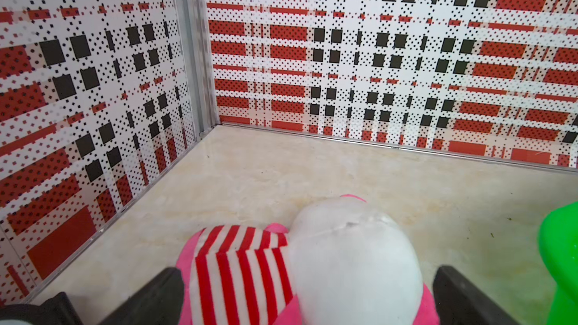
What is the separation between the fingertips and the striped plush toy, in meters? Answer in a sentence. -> Measured at the fingertips, my distance to the striped plush toy is 0.097 m.
